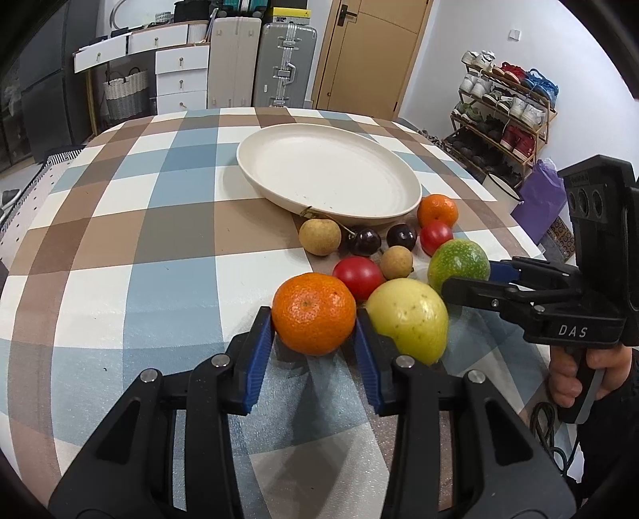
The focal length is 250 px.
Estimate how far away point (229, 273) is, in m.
0.185
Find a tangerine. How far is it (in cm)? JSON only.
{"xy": [313, 313], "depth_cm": 11.1}
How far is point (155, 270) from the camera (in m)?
0.171
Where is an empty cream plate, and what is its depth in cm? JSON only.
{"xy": [327, 176], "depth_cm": 30.3}
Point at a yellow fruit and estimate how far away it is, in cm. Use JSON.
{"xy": [408, 319], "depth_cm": 12.4}
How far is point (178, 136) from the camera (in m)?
0.339
